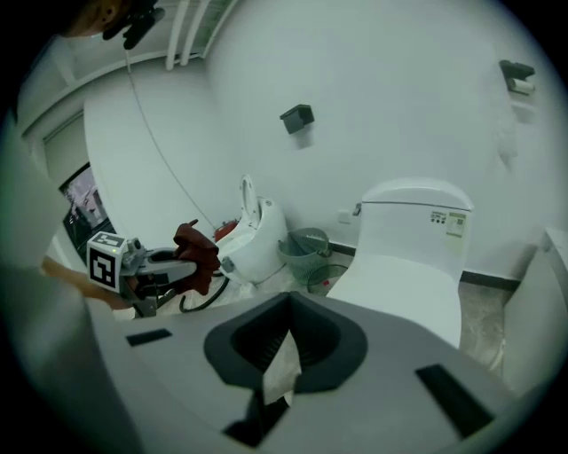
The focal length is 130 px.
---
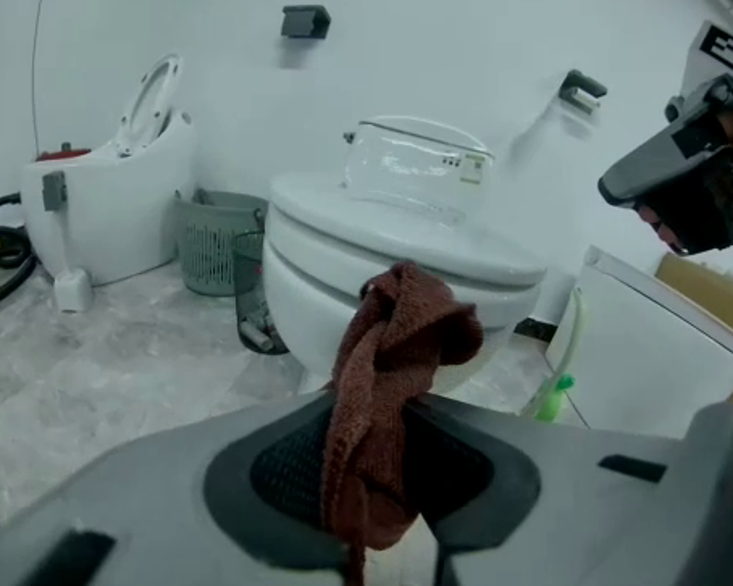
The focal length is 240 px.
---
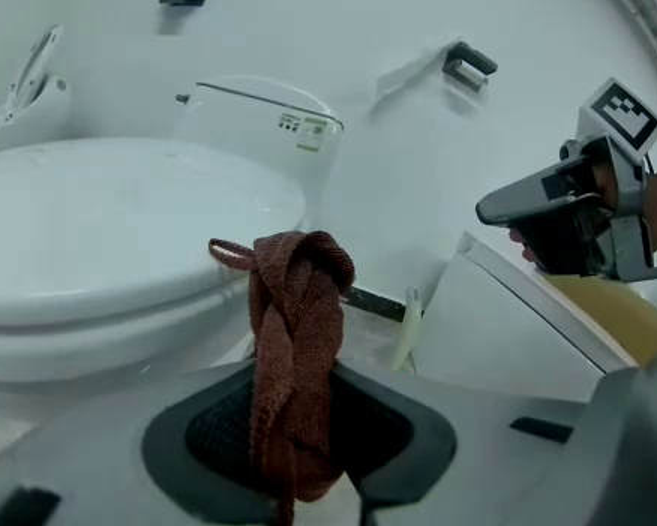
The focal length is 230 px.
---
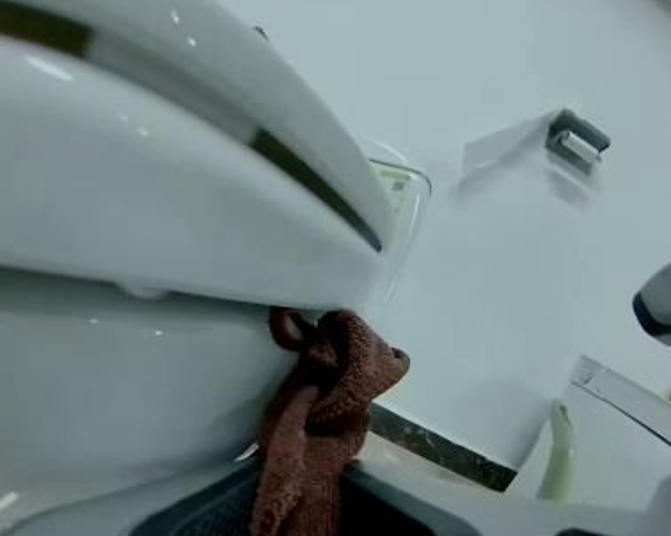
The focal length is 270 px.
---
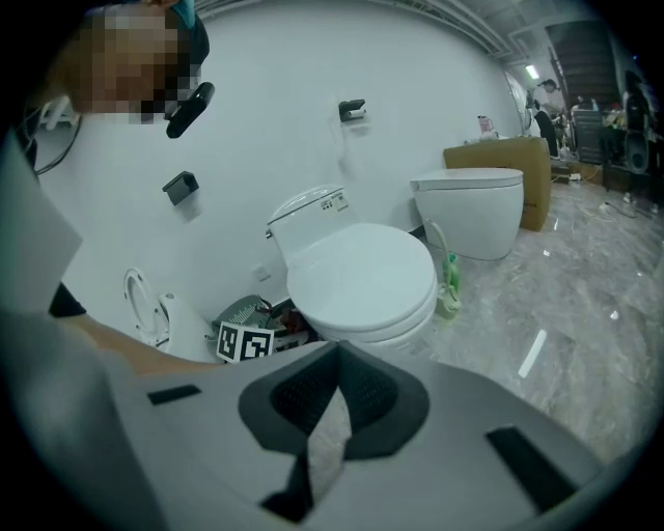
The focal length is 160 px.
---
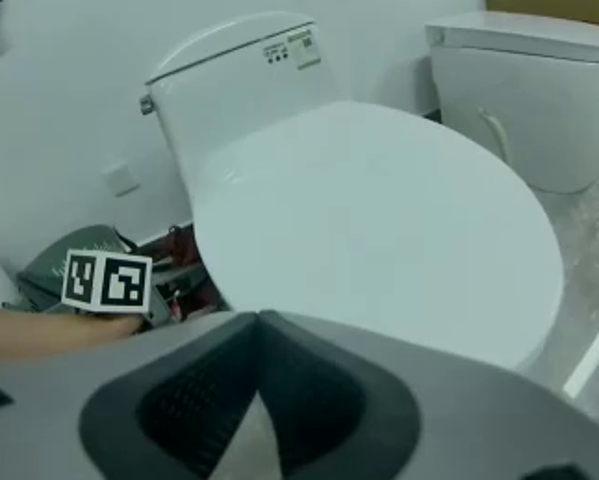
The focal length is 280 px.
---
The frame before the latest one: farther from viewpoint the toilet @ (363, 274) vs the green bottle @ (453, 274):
The green bottle
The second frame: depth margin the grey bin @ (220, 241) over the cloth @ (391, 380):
55.7 centimetres
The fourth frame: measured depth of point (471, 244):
74.1 centimetres
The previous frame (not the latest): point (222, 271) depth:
88.0 centimetres
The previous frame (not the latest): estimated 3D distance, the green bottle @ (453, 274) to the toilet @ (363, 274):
50.7 centimetres
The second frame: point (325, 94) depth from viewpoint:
77.9 centimetres
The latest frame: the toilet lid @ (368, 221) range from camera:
26.9 centimetres
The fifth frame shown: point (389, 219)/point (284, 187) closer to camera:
Point (284, 187)
